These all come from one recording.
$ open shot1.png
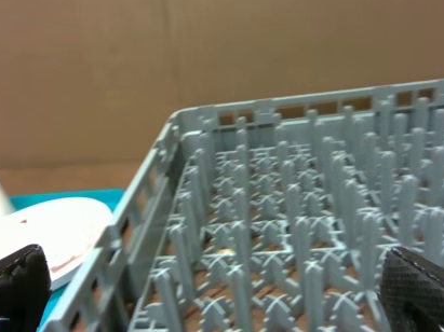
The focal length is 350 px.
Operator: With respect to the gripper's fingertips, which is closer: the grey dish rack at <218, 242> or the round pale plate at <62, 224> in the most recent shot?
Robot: The grey dish rack
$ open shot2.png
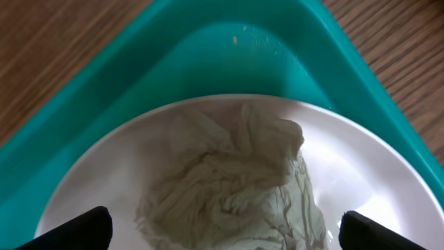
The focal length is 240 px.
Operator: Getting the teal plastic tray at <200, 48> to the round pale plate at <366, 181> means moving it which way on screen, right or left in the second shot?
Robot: Right
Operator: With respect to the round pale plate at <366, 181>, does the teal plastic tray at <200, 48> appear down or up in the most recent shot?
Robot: Up
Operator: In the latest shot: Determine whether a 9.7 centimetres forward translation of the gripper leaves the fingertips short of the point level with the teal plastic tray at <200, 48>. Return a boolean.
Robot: False
